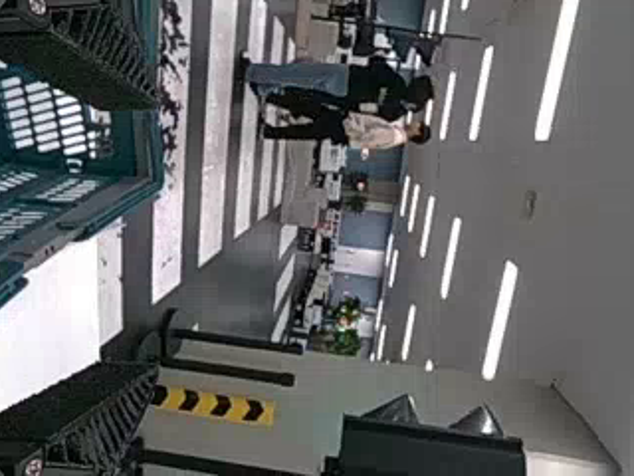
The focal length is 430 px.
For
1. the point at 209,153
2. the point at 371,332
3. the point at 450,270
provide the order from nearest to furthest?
1. the point at 209,153
2. the point at 450,270
3. the point at 371,332

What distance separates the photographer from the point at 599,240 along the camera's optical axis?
276.0 centimetres

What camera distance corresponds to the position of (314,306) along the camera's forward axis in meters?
10.360

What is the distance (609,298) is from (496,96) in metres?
3.615

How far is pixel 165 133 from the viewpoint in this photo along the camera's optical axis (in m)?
2.412

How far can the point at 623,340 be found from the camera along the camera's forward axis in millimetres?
2397

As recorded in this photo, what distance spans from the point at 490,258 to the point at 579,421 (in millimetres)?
2352

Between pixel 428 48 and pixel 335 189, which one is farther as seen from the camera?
pixel 335 189

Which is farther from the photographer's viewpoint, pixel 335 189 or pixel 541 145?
pixel 335 189

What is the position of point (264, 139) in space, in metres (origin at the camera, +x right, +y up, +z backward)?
(-0.592, 1.111, -4.861)

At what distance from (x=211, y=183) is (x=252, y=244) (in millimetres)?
1747

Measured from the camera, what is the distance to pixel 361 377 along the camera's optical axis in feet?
9.548

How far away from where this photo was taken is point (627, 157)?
258.6cm

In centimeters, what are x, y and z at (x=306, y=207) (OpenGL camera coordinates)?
(-17.2, 49.2, -687.8)

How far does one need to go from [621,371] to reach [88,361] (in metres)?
2.744

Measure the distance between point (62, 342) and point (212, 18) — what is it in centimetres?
282.3

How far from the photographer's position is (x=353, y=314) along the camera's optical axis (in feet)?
36.911

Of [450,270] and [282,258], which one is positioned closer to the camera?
[450,270]

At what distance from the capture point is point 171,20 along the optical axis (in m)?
2.296

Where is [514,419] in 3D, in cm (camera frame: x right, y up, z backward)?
(120.5, -111.0, -260.3)

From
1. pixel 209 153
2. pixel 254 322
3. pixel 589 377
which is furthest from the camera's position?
pixel 254 322

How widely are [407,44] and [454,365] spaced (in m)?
4.422

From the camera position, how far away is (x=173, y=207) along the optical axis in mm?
2644
